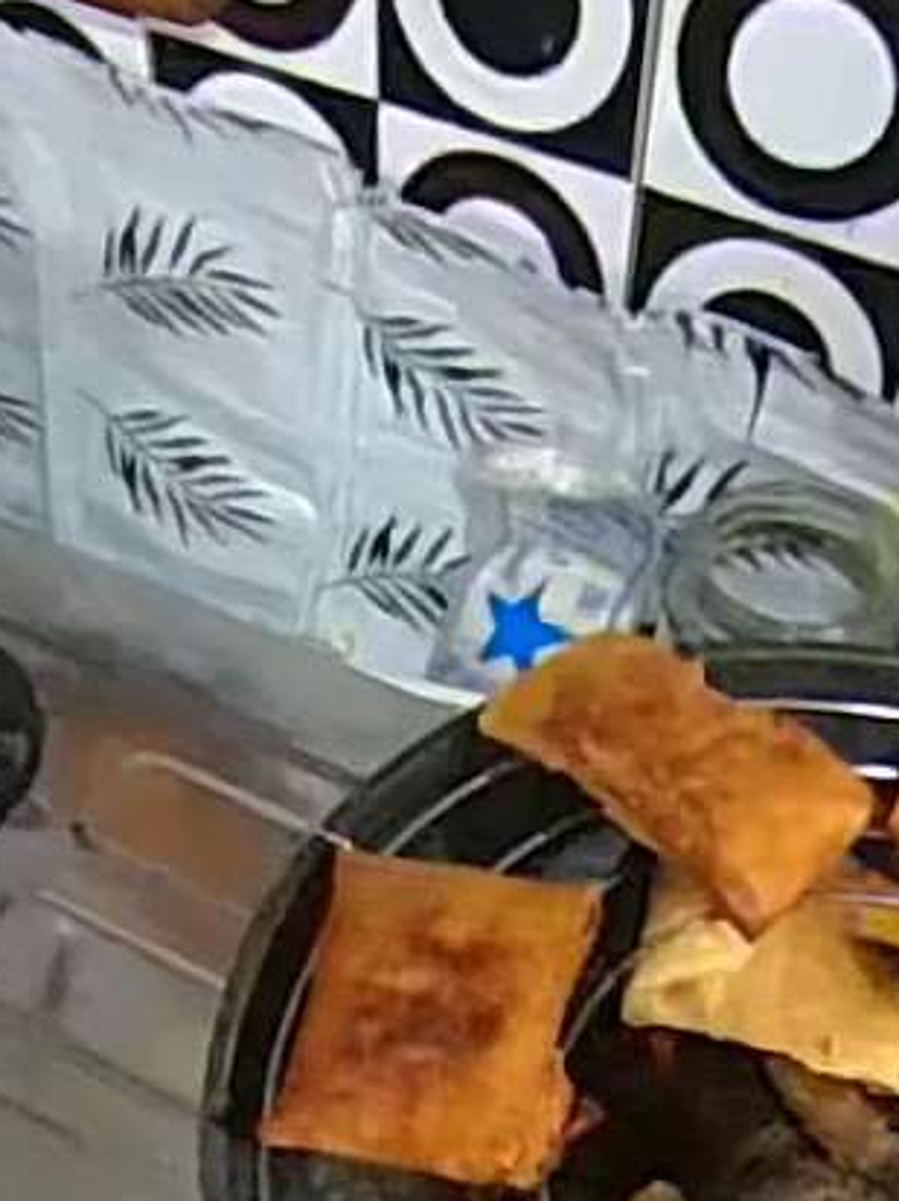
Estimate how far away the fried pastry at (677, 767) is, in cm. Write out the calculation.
Endpoints: (548, 656), (832, 875)
True size ≈ 9.6 cm
Size in the image = sqrt((832 - 548)^2 + (875 - 656)^2) = 359 px
Focal length ≈ 1760 px
Depth = focal length * true size / size in the image = 1760 * 9.6 / 359 = 47.1 cm
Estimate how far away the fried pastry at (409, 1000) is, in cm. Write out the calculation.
Endpoints: (467, 867), (405, 1171)
True size ≈ 7.4 cm
Size in the image = sqrt((467 - 405)^2 + (1171 - 867)^2) = 310 px
Depth = focal length * true size / size in the image = 1760 * 7.4 / 310 = 42.0 cm
